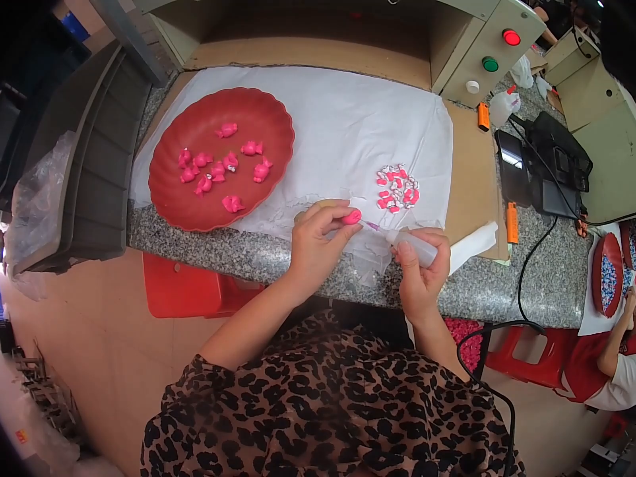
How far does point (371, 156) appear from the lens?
360 millimetres

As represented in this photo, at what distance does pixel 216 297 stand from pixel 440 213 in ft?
1.884

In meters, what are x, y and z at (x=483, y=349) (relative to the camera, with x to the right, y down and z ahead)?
(0.826, 0.542, 0.919)

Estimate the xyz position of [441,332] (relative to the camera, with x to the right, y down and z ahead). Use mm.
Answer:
(171, 129, 290)

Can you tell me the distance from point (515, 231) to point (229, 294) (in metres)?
0.710

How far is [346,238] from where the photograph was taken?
0.312 meters

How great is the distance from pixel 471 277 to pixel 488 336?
3.086 feet

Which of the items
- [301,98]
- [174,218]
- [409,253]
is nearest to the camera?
[409,253]

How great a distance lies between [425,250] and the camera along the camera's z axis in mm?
255

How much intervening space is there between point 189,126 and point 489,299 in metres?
0.619

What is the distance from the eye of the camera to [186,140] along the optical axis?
1.242 feet

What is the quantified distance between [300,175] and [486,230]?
0.317m

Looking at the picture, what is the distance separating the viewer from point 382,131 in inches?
14.41

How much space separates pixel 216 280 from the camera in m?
0.613

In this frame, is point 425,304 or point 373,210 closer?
point 425,304

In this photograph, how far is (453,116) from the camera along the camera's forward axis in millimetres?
374

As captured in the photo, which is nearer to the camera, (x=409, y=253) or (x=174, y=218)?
(x=409, y=253)

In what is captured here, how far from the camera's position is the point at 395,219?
34.6 centimetres

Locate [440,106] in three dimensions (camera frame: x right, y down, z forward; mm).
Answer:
(226, -258, 371)

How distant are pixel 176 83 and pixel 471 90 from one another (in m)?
0.635

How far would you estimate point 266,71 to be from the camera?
39.5cm

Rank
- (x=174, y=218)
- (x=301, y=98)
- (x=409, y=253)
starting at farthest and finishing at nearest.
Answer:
(x=301, y=98)
(x=174, y=218)
(x=409, y=253)

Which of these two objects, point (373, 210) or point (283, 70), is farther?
point (283, 70)
